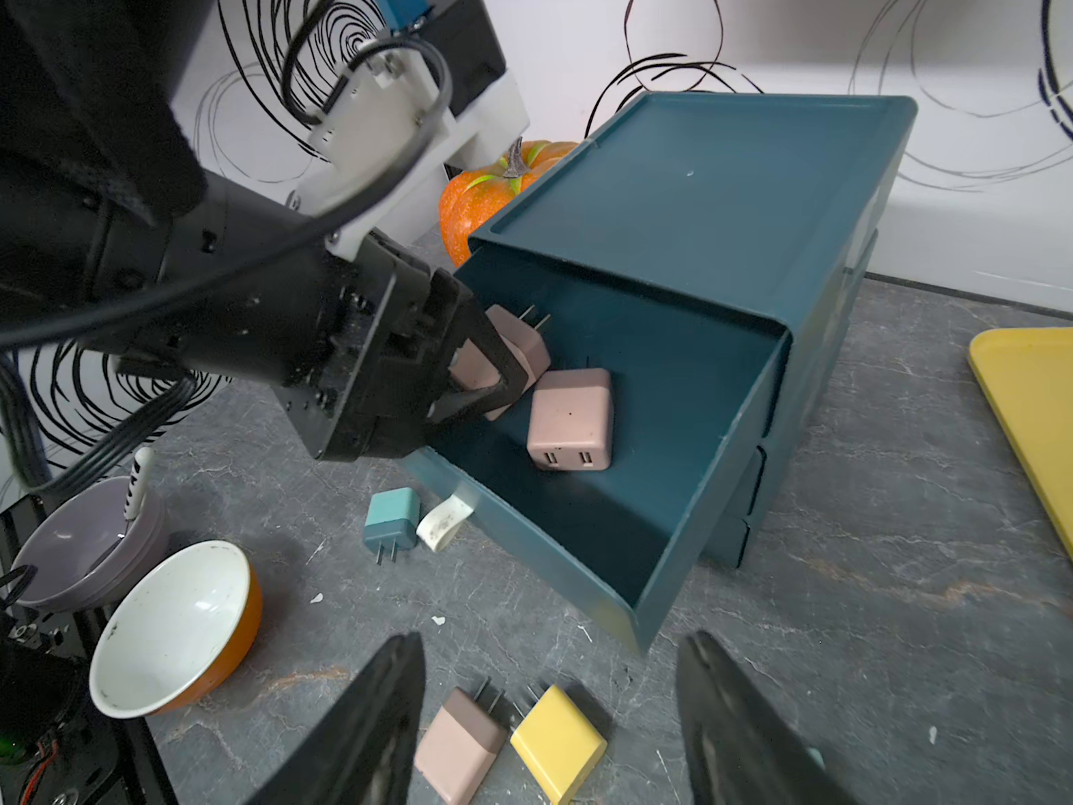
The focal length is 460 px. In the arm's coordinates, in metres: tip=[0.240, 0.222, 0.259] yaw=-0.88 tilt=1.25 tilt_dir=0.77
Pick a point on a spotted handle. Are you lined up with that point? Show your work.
Spotted handle: pixel (137, 481)
Going straight down, the gripper lands at: (646, 799)
Gap right in the image ≈ -0.382 m
Gap up in the image ≈ 0.185 m
Image right, in the arm's axes = (cos(yaw), sin(yaw)) = (cos(-0.88), sin(-0.88)) = (0.637, -0.771)
Image up, in the arm's axes = (-sin(yaw), cos(yaw)) = (0.771, 0.637)
Move = gap right × image right + gap up × image up = -0.382 × (0.637, -0.771) + 0.185 × (0.771, 0.637) = (-0.101, 0.412) m
New position = tip + move = (0.240, 0.222) + (-0.101, 0.412) = (0.139, 0.634) m
Distance to move = √((-0.101)² + 0.412²) = 0.424 m
Lined up (within 0.02 m)? 0.424 ≥ 0.02, so no
